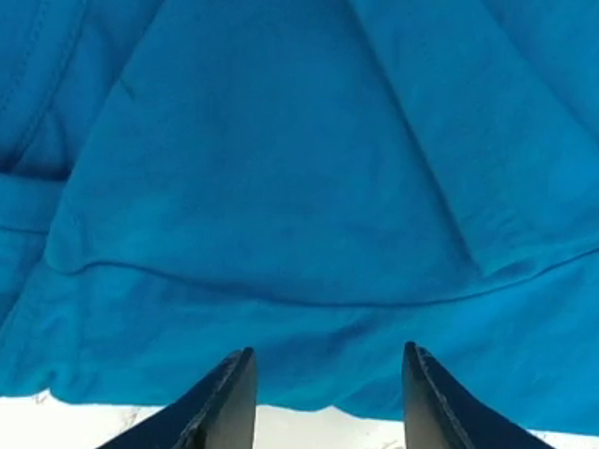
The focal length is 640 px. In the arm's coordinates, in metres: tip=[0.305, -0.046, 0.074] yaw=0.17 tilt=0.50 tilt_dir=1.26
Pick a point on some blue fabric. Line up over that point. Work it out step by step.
Blue fabric: at (515, 133)
Going straight down, the gripper lands at: (282, 265)
Error right in the image ~ 0.074 m
Error up in the image ~ 0.038 m
Image right, in the arm's axes = (cos(yaw), sin(yaw)) = (cos(0.17), sin(0.17)) = (0.986, 0.169)
Image up, in the arm's axes = (-sin(yaw), cos(yaw)) = (-0.169, 0.986)
Move = error right * image right + error up * image up = 0.074 * (0.986, 0.169) + 0.038 * (-0.169, 0.986) = (0.067, 0.050) m
Target = tip + move = (0.305, -0.046) + (0.067, 0.050) = (0.372, 0.004) m
Distance to move = sqrt(0.067**2 + 0.050**2) = 0.084 m
Lined up to begin with (within 0.02 m)? 0.084 >= 0.02, so no
